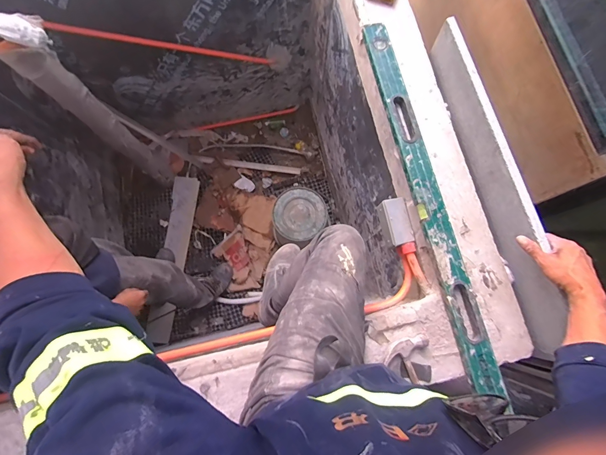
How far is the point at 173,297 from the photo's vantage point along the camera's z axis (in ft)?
4.438

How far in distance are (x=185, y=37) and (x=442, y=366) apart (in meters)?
1.521

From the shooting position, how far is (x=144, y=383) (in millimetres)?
218

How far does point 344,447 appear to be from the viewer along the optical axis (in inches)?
8.96

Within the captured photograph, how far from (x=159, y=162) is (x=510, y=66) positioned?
155.5cm

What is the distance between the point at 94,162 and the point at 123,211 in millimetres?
301

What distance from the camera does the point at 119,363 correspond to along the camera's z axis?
22.5 centimetres

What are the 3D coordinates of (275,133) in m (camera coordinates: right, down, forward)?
(-0.176, -0.608, 2.057)

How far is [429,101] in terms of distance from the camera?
79.9cm

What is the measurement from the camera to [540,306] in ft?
2.149

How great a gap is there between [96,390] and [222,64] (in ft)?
5.407

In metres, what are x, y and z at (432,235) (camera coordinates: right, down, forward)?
(0.283, 0.017, 0.696)

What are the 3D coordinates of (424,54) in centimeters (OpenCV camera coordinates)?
(31.4, -44.7, 82.6)

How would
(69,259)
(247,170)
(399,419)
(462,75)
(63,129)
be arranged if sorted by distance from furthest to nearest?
(247,170), (63,129), (462,75), (69,259), (399,419)

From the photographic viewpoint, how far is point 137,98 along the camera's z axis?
5.536 ft

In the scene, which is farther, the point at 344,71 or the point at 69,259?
the point at 344,71

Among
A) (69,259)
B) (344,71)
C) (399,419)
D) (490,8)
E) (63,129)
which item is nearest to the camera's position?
(399,419)

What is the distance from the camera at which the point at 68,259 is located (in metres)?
0.373

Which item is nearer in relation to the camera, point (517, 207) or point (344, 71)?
point (517, 207)

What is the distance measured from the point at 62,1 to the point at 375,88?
1130 mm

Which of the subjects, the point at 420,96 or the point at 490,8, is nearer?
the point at 420,96

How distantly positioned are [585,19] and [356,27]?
50.3 centimetres

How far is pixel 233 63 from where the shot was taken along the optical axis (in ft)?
5.131
